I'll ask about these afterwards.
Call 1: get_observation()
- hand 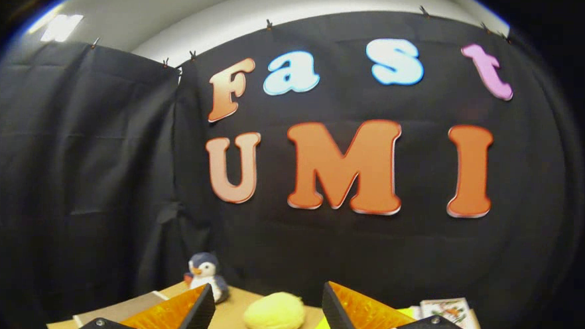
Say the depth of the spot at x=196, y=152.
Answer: Around 107.4 centimeters
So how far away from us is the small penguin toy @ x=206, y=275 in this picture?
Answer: Around 57.9 centimeters
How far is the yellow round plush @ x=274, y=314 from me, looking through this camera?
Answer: Around 41.8 centimeters
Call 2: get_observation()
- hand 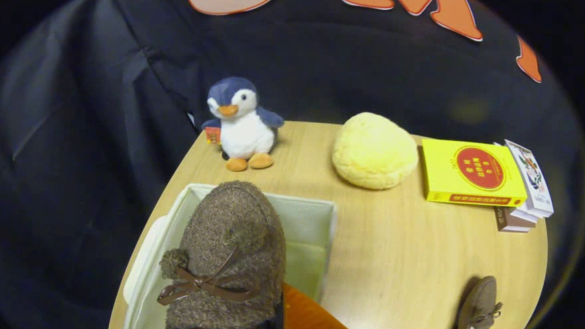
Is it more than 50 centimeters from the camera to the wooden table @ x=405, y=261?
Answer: No
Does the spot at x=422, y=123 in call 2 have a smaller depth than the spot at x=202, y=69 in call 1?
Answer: Yes
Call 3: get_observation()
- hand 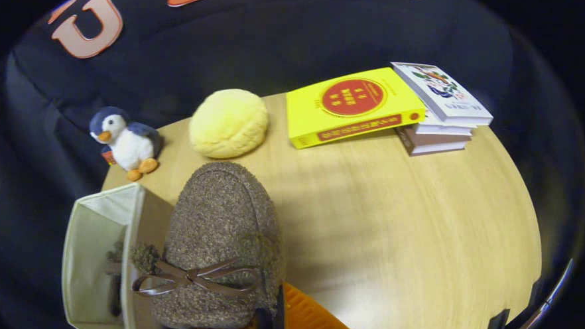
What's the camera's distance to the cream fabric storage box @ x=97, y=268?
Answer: Around 22.3 centimeters
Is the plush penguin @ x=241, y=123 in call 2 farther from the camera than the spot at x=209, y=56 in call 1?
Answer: No
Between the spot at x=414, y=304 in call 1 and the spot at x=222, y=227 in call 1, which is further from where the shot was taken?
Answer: The spot at x=222, y=227 in call 1
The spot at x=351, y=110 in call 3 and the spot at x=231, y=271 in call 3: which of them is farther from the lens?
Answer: The spot at x=351, y=110 in call 3
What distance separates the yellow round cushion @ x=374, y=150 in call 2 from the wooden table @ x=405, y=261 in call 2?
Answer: Around 23.2 centimeters
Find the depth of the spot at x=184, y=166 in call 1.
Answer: Around 108.8 centimeters
